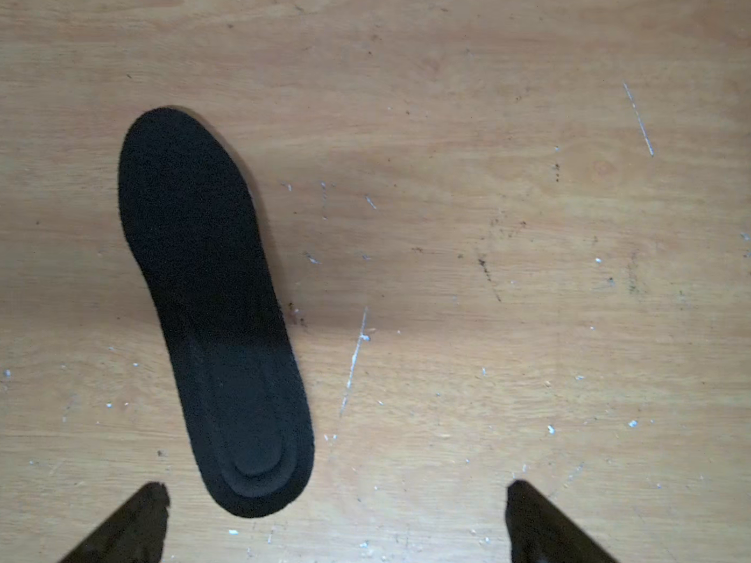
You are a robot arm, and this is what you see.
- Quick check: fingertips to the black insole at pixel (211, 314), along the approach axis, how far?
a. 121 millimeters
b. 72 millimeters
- a
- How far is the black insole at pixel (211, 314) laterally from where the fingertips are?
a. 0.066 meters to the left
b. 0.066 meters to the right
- a
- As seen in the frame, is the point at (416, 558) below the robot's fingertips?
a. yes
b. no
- a
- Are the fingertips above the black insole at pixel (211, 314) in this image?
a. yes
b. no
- b
